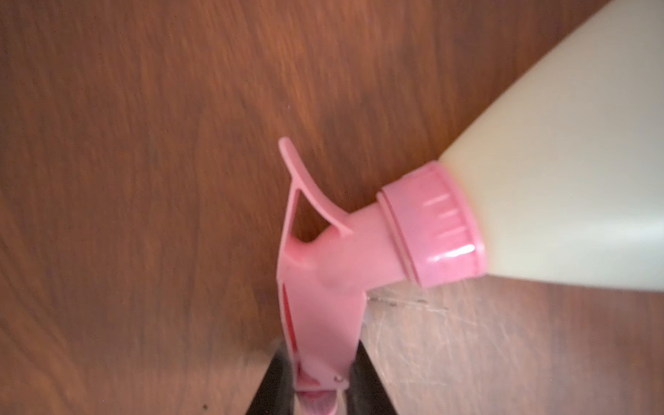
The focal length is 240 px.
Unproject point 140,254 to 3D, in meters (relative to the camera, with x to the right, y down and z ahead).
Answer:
(-0.072, 0.017, 0.088)

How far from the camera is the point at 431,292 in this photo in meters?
0.099

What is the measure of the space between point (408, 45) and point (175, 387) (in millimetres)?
153

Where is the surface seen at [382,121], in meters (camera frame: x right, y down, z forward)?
(0.018, -0.029, 0.088)

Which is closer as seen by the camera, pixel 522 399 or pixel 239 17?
pixel 239 17

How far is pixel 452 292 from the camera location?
0.326 ft

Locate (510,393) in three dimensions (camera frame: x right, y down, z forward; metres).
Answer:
(0.078, 0.077, 0.109)

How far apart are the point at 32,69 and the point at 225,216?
7.6 cm

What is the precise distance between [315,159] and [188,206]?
0.049 meters

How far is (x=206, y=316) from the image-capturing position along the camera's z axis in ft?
0.307

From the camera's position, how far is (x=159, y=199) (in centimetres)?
8.6

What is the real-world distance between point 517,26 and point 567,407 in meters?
0.150

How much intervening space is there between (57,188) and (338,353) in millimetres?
111

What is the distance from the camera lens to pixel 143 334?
3.66 inches

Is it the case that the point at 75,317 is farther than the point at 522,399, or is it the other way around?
the point at 522,399

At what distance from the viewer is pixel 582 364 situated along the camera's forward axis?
11.0 centimetres

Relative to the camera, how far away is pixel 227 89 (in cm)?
8.2

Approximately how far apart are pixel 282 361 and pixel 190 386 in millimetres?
55

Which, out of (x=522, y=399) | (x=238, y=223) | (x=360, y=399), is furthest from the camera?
(x=522, y=399)

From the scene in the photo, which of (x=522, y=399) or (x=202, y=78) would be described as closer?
(x=202, y=78)

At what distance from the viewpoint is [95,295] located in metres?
0.089

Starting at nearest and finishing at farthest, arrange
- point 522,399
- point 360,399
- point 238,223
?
1. point 360,399
2. point 238,223
3. point 522,399

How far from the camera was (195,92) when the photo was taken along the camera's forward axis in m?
0.082
